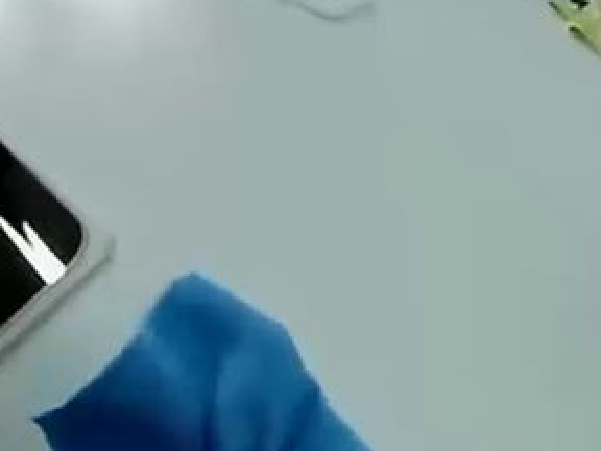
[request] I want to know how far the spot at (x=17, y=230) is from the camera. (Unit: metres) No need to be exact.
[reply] 0.15
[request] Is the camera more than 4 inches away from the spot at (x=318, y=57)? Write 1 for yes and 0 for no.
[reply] 1
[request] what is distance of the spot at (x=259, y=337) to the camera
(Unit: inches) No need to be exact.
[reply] 5
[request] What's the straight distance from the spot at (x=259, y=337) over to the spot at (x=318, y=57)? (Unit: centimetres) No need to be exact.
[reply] 18
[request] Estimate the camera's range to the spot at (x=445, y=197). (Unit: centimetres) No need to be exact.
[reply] 20
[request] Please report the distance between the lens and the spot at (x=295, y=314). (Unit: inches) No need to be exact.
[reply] 6
